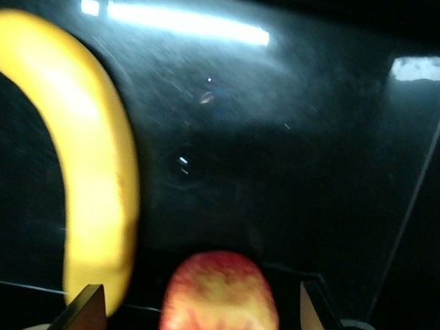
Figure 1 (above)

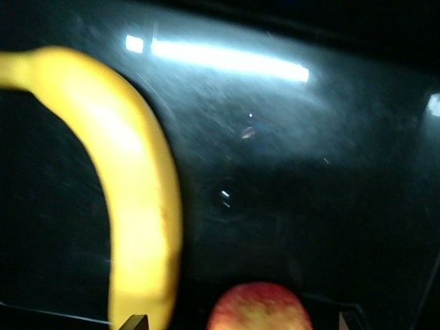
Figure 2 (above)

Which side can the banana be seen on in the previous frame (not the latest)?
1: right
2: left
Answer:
2: left
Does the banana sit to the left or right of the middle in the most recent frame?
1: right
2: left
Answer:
2: left
